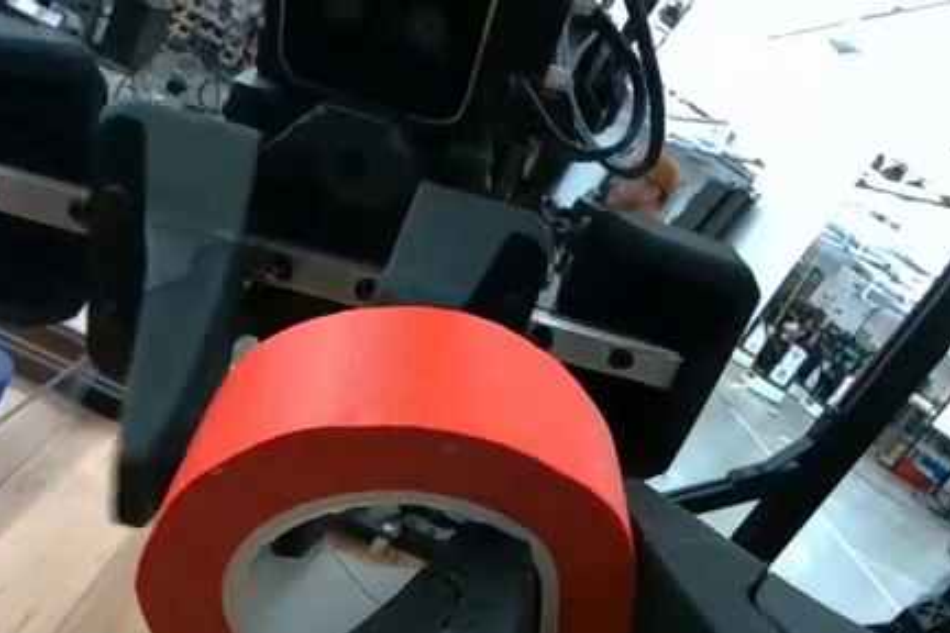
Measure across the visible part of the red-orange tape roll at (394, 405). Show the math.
Real span ≈ 5.4 cm
Edges: (187, 457), (631, 545)
Apparent span = √((631 − 187)² + (545 − 457)²) = 453 px
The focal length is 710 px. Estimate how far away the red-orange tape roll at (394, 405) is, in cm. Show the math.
Depth = focal length × real span / apparent span = 710 × 5.4 / 453 = 8.5 cm
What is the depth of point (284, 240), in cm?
16.4
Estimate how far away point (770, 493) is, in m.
0.651
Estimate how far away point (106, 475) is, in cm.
51.5
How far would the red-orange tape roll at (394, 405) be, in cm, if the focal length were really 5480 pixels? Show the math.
Depth = focal length × real span / apparent span = 5480 × 5.4 / 453 = 65.3 cm
